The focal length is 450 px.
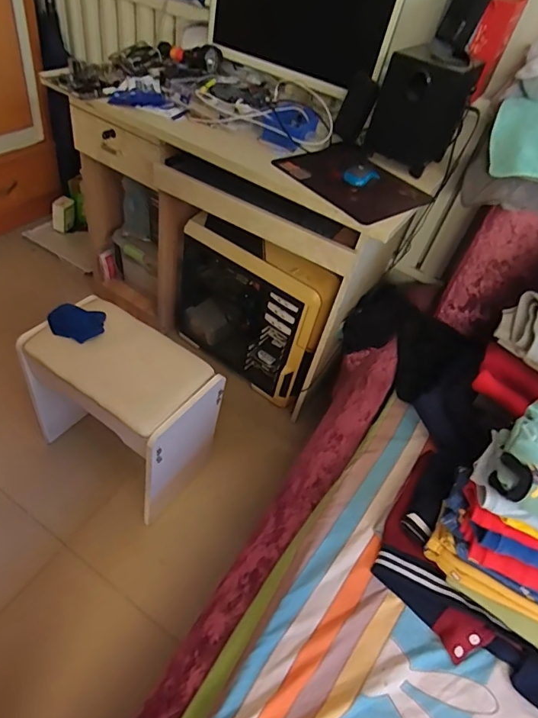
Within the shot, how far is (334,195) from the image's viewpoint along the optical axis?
0.937 meters

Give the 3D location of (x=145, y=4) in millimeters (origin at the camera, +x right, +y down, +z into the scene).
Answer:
(-401, -1153, 1395)

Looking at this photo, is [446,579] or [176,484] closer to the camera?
[446,579]

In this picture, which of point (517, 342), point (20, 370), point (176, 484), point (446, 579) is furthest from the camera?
point (20, 370)

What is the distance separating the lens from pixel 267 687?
62.7cm

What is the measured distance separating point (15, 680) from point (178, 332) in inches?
37.83

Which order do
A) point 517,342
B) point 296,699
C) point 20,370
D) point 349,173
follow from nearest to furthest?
1. point 296,699
2. point 517,342
3. point 349,173
4. point 20,370

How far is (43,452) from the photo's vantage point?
1218mm

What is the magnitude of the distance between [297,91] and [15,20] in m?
1.255

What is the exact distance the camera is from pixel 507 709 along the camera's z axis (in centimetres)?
66.8

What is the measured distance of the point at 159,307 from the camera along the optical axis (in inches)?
57.14

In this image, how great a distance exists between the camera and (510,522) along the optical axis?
645mm

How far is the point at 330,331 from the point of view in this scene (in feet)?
3.730

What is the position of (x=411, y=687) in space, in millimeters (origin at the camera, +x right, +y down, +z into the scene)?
(197, 456, 659)

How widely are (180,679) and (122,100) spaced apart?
1161 mm

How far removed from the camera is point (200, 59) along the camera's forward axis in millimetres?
1146

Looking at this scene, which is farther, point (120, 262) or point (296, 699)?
point (120, 262)

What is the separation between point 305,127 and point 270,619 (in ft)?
3.306

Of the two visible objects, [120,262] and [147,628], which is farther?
[120,262]

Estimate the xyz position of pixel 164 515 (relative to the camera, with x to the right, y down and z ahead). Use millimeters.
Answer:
(-258, 381, 1107)

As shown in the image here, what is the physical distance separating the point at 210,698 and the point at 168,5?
169.8cm

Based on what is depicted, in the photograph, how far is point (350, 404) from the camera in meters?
1.056

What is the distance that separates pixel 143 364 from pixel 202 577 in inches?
19.54
